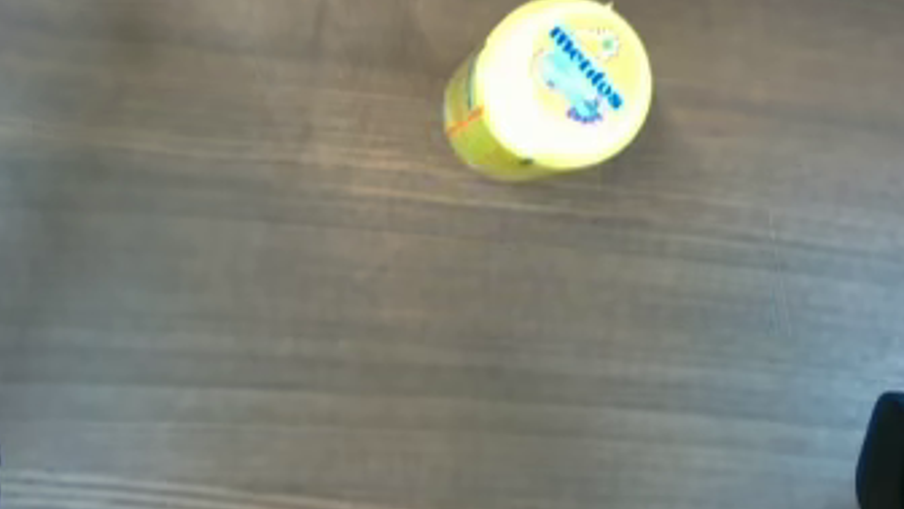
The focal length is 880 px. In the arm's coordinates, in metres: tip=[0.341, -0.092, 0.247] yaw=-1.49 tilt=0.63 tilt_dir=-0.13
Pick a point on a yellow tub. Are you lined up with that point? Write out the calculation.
Yellow tub: pixel (547, 100)
Going straight down, the gripper lands at: (323, 318)
Offset right in the picture ~ 0.065 m
Offset up in the picture ~ 0.072 m
Picture right, in the arm's axes = (cos(yaw), sin(yaw)) = (cos(-1.49), sin(-1.49)) = (0.081, -0.997)
Picture up, in the arm's axes = (-sin(yaw), cos(yaw)) = (0.997, 0.081)
Move = offset right * picture right + offset up * picture up = 0.065 * (0.081, -0.997) + 0.072 * (0.997, 0.081) = (0.077, -0.059) m
New position = tip + move = (0.341, -0.092) + (0.077, -0.059) = (0.418, -0.151) m
Distance to move = sqrt(0.077**2 + (-0.059)**2) = 0.097 m
Lined up (within 0.02 m)? 0.097 >= 0.02, so no
